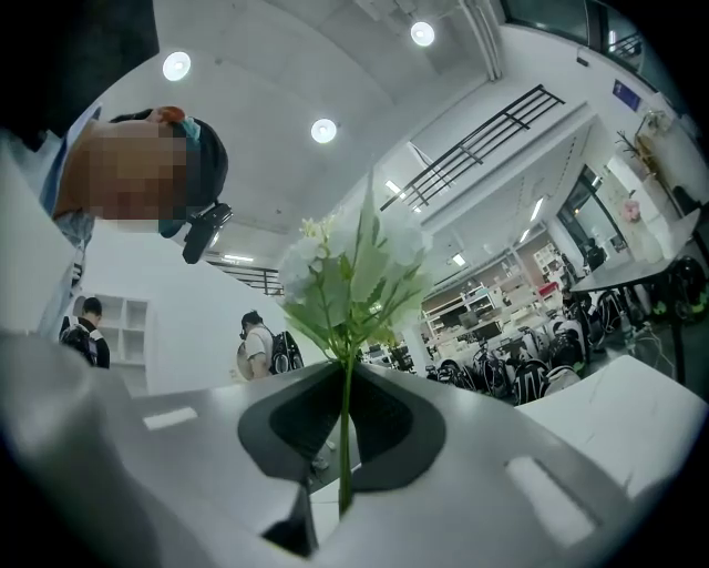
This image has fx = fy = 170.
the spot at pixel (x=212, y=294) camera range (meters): 1.56
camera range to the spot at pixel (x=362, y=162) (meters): 3.40
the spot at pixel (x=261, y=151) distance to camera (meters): 2.94
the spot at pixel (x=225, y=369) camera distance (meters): 1.33
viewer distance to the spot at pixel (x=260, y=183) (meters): 3.61
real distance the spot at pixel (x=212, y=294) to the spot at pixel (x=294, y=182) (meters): 3.47
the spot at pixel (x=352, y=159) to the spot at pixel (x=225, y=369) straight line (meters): 4.40
